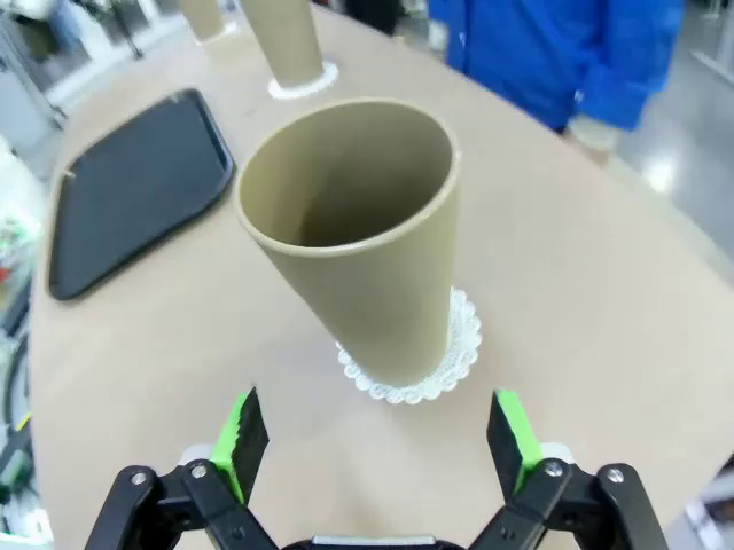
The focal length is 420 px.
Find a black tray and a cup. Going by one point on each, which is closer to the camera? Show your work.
Black tray: pixel (162, 169), depth ≈ 46.0 cm
Cup: pixel (345, 195), depth ≈ 20.8 cm
Compare the depths: 20.8 < 46.0
Answer: cup
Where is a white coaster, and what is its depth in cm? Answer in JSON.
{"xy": [465, 338], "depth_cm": 26.7}
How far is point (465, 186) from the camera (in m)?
0.341
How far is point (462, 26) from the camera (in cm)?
53.6
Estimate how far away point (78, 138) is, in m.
0.622
